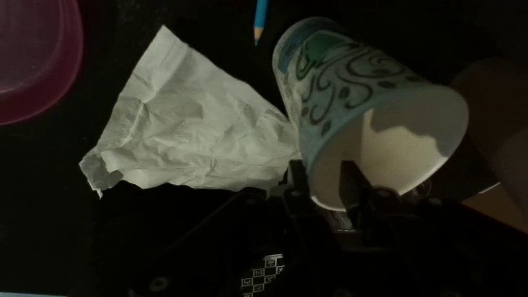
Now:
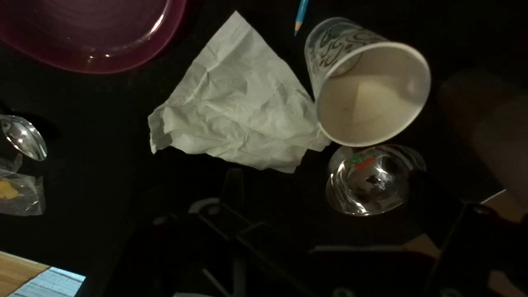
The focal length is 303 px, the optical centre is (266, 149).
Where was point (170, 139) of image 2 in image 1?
[120, 174]
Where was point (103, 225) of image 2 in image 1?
[70, 255]
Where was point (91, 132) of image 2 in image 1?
[19, 177]
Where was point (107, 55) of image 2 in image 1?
out of view
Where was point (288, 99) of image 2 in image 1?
[258, 121]
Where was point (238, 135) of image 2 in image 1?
[203, 162]
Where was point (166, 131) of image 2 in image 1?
[110, 170]
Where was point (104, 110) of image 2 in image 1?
[25, 154]
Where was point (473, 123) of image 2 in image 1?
[495, 143]
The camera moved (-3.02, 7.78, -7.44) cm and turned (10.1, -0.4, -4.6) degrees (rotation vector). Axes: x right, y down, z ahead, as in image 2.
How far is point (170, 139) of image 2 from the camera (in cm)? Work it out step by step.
In image 1: (120, 174)
Lens distortion: small
Corrected for the turn = (120, 174) rotated by (-10.1, 0.4, 4.6) degrees = (115, 217)
Shift in y = 217 − 139 = 78 px
Pixels from centre = 217 − 149 = 68 px
Depth = (focal length × move down − pixels from centre × move ahead) / shift = (303 × 7.78 − 68 × (-7.44)) / 78 = (2357.34 − (-505.92)) / 78 = 2863.26 / 78 = 36.7 cm
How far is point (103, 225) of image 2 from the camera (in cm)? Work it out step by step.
In image 1: (70, 255)
Lens distortion: small
Corrected for the turn = (70, 255) rotated by (-10.1, 0.4, 4.6) degrees = (47, 301)
Shift in y = 301 − 225 = 76 px
Pixels from centre = 301 − 149 = 152 px
Depth = (focal length × move down − pixels from centre × move ahead) / shift = (303 × 7.78 − 152 × (-7.44)) / 76 = (2357.34 − (-1130.88)) / 76 = 3488.22 / 76 = 45.9 cm
